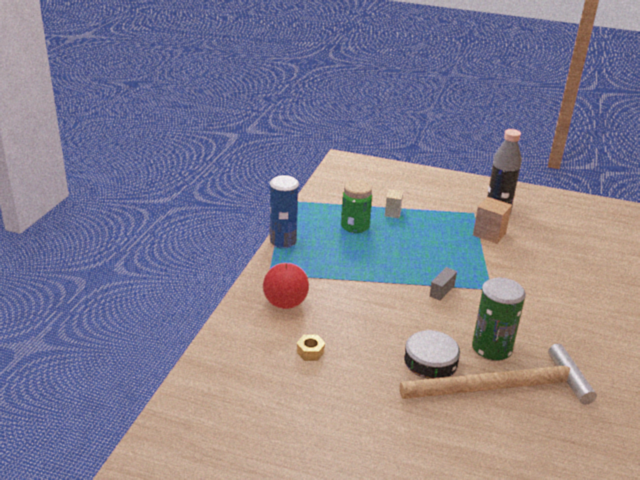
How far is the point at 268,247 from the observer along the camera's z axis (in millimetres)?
1465

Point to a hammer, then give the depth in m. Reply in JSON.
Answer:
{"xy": [508, 380], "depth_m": 1.143}

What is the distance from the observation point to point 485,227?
150.7 centimetres

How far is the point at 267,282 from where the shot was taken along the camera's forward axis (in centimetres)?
127.2

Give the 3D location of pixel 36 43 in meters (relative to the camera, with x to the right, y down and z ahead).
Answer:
(-0.985, -0.683, 2.633)

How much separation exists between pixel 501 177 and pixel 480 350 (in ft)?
1.571

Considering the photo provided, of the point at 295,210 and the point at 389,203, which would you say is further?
the point at 389,203

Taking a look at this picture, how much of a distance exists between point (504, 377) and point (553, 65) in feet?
12.708

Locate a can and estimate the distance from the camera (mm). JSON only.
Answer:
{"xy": [431, 355], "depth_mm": 1162}

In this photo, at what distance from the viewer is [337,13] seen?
5.379 metres

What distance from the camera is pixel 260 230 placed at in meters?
2.852

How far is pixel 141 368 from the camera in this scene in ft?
7.164

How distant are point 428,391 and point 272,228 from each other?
47.7cm

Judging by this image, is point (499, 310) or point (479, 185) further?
point (479, 185)

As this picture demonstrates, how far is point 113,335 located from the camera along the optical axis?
2302 millimetres

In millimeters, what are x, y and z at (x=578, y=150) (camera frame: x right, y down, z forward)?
(1223, -423, 3585)

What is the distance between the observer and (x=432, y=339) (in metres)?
1.195

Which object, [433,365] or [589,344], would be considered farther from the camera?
[589,344]

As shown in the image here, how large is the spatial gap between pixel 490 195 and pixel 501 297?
1.601 ft
